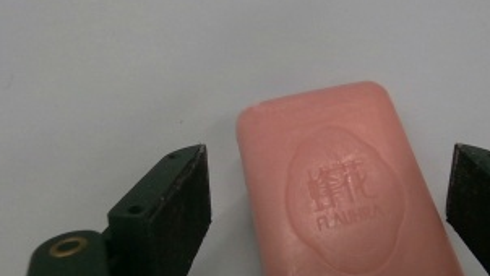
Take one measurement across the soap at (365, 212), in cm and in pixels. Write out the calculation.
Physical span ≈ 5.0 cm
Opposite edges: (257, 234), (430, 200)
Span in pixels = √((430 − 257)² + (234 − 200)²) = 176 px
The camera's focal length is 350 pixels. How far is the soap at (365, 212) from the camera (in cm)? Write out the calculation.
Depth = focal length × physical span / span in pixels = 350 × 5.0 / 176 = 9.9 cm
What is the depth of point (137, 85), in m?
0.15
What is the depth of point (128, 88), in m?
0.15
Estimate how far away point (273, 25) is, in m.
0.16
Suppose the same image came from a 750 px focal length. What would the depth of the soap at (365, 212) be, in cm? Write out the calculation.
Depth = focal length × physical span / span in pixels = 750 × 5.0 / 176 = 21.3 cm
